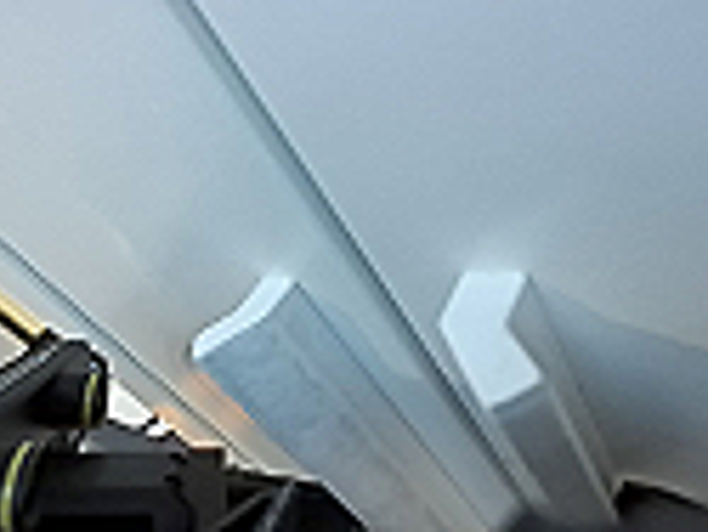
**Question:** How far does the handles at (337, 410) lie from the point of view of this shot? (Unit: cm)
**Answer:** The camera is 14.6 cm from the handles at (337, 410).

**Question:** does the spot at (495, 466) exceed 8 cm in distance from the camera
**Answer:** yes

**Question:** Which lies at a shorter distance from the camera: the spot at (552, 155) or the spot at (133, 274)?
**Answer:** Looks like the spot at (552, 155).

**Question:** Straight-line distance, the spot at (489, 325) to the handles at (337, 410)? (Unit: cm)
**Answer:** They're about 7.3 cm apart.

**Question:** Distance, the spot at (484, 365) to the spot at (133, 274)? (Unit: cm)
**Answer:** Roughly 17.9 cm in a straight line.

